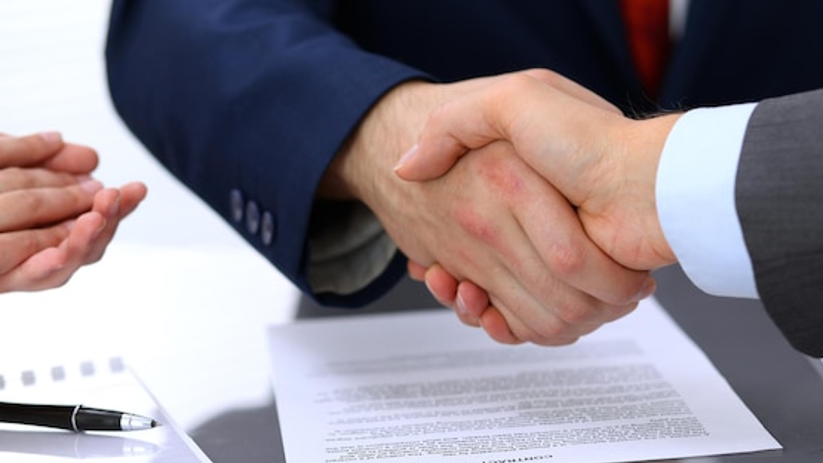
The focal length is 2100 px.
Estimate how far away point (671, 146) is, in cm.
89.4
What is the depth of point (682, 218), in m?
0.885
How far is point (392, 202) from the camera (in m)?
1.035
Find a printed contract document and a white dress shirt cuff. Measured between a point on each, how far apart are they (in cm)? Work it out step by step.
Printed contract document: at (491, 398), depth: about 93.1 cm
White dress shirt cuff: at (706, 199), depth: about 86.7 cm
Gap across the image: about 12.2 cm
Depth gap = 93.1 - 86.7 = 6.4 cm
Straight-line distance = sqrt(gap across the image^2 + depth gap^2) = sqrt(12.2^2 + 6.4^2) = 13.8 cm
